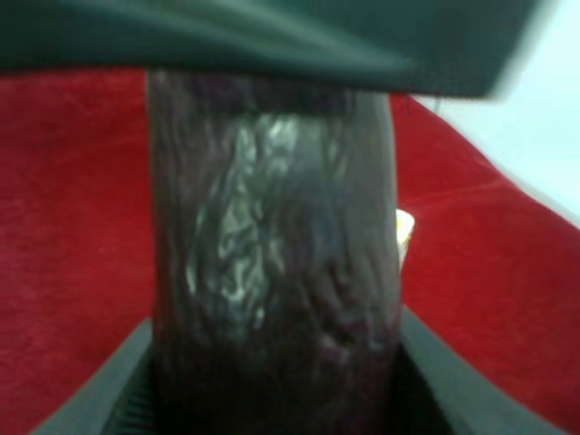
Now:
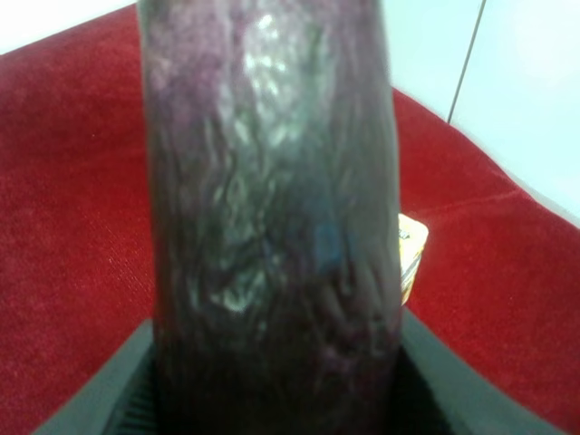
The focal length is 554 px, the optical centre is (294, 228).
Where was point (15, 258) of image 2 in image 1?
[6, 248]
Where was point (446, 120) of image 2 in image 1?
[432, 109]
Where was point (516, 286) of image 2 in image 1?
[501, 274]
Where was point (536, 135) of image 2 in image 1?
[522, 125]
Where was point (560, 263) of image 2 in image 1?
[544, 251]
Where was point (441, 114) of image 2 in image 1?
[428, 104]
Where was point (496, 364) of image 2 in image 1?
[480, 350]
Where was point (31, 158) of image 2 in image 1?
[20, 147]
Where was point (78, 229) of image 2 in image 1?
[68, 219]
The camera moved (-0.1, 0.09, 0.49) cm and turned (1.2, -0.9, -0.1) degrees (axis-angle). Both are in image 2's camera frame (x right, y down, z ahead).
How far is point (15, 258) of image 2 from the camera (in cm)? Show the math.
Same point in image 1: (6, 248)
Lens distortion: small
Corrected for the turn = (6, 248) rotated by (-1.2, 0.9, 0.1) degrees = (17, 259)
Disparity in x = 17 - 15 = 2 px, too small to triangulate
Estimated depth ≈ 42.2 cm
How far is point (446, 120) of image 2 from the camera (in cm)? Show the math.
Same point in image 1: (432, 109)
Lens distortion: small
Corrected for the turn = (432, 109) rotated by (-1.2, 0.9, 0.1) degrees = (441, 121)
Disparity in x = 441 - 446 = -5 px, too small to triangulate
Estimated depth ≈ 53.1 cm
